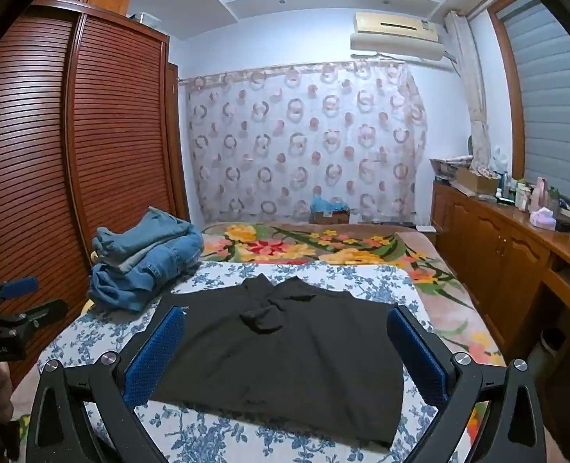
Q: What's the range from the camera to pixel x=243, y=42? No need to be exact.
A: 186 cm.
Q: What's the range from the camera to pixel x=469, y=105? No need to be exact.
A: 146 cm.
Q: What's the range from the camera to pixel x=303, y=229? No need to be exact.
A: 151 cm.
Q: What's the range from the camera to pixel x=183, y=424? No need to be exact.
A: 16 cm.
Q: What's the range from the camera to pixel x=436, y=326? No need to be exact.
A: 59 cm.
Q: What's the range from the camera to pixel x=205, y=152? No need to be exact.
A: 227 cm.
